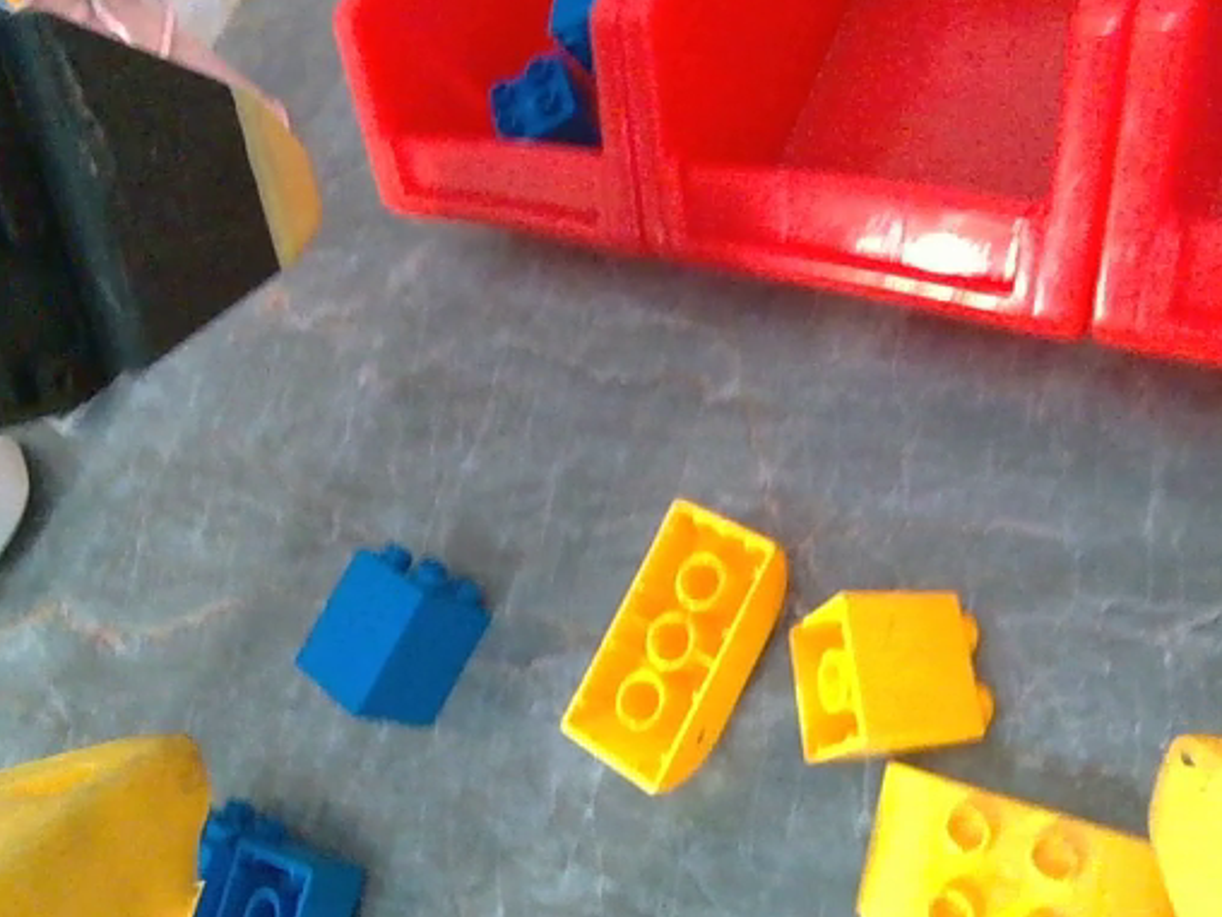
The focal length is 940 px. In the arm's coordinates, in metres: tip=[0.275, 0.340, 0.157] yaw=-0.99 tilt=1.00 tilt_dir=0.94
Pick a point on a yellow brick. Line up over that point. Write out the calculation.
Yellow brick: at (665, 677)
Spot straight below the gripper: (959, 831)
Error right in the picture ≈ -0.068 m
Error up in the picture ≈ 0.037 m
Picture right, in the arm's axes = (cos(yaw), sin(yaw)) = (cos(-0.99), sin(-0.99)) = (0.549, -0.836)
Picture up, in the arm's axes = (-sin(yaw), cos(yaw)) = (0.836, 0.549)
Move = error right × picture right + error up × picture up = -0.068 × (0.549, -0.836) + 0.037 × (0.836, 0.549) = (-0.006, 0.077) m
Goal = tip + move = (0.275, 0.340) + (-0.006, 0.077) = (0.269, 0.417) m
Length of the move = √((-0.006)² + 0.077²) = 0.077 m
Lined up before moving (within 0.02 m)? 0.077 ≥ 0.02, so no
